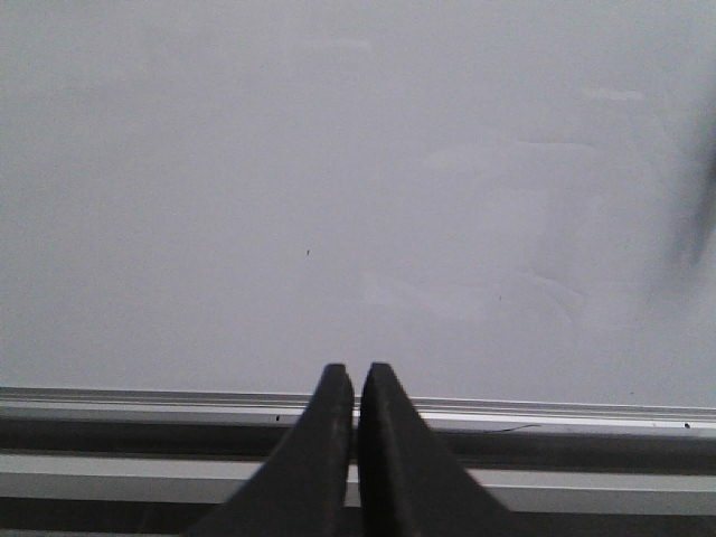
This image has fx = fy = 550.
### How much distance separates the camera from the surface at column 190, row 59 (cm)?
Seen from the camera, the surface at column 190, row 59 lies at a depth of 24.3 cm.

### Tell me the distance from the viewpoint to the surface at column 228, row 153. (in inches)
From where the picture was taken, the surface at column 228, row 153 is about 10.1 in away.

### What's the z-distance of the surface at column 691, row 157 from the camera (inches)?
In camera coordinates, the surface at column 691, row 157 has a depth of 10.4 in.

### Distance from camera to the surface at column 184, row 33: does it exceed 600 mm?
no

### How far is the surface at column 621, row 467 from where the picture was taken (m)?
The camera is separated from the surface at column 621, row 467 by 0.320 m.

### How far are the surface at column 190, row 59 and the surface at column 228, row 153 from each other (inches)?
Between the surface at column 190, row 59 and the surface at column 228, row 153, the distance is 1.7 in.

